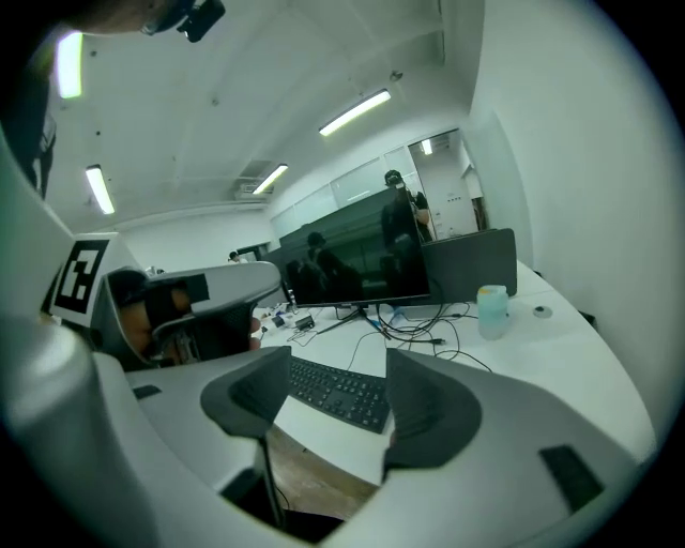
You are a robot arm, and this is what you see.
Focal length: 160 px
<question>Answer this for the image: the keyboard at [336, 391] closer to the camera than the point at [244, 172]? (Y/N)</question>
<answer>Y.</answer>
